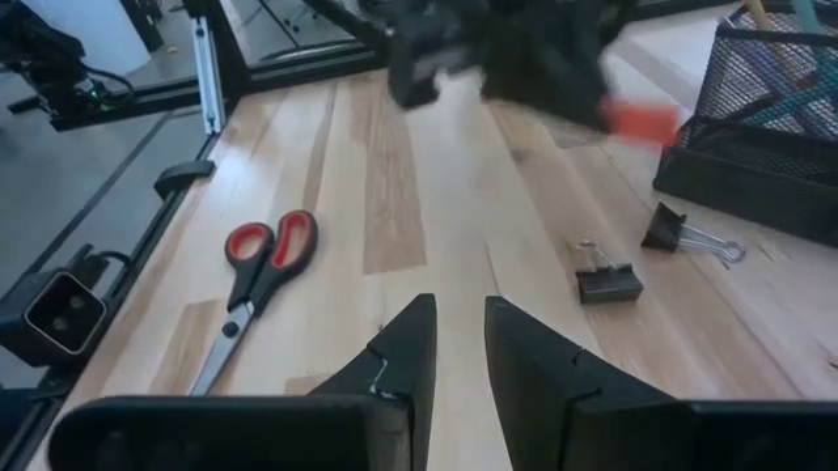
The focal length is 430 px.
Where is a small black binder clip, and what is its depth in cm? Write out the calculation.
Pixel: (609, 283)
Endpoints: (575, 273), (631, 269)
Span in the image = √((631 − 575)² + (273 − 269)²) = 56 px
Actual span ≈ 3.2 cm
Depth = focal length × actual span / span in the image = 430 × 3.2 / 56 = 24.6 cm
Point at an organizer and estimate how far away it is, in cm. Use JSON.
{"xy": [749, 165], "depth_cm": 26.3}
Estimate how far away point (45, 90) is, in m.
0.577
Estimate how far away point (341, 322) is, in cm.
27.0
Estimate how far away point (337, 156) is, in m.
0.432
